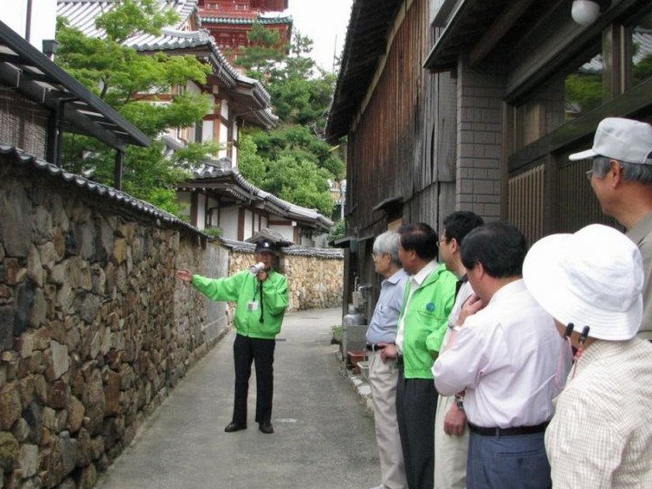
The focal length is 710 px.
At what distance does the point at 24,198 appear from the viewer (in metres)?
4.11

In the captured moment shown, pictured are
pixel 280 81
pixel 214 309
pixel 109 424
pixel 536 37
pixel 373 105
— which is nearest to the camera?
pixel 536 37

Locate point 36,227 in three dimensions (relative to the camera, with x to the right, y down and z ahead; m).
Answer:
(-1.74, -0.10, 4.30)

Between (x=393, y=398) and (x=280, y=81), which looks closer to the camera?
(x=393, y=398)

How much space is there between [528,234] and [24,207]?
337 cm

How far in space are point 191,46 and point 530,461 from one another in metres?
17.4

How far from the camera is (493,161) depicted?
6047mm

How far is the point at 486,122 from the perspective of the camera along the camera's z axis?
19.6 feet

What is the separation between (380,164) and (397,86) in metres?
2.00

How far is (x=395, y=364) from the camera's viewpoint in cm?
526

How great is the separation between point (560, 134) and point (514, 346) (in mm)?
2237

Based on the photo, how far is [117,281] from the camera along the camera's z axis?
652cm

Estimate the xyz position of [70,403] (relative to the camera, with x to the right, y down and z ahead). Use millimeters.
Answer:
(-1805, 1122, 5066)

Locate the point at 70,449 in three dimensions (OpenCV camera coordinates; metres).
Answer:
(-1.79, 1.44, 5.03)

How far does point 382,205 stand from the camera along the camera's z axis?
9.71m

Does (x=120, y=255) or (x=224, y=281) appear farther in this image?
(x=224, y=281)

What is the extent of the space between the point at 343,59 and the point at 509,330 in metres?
8.59

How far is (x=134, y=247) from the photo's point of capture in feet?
23.7

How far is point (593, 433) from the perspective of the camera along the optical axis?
5.81 ft

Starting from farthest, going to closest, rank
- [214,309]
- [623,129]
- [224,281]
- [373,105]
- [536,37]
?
[214,309] > [373,105] > [224,281] > [536,37] > [623,129]

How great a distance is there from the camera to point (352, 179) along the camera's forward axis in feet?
52.9

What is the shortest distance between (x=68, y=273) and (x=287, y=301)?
10.1 ft

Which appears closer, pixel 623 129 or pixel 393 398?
pixel 623 129
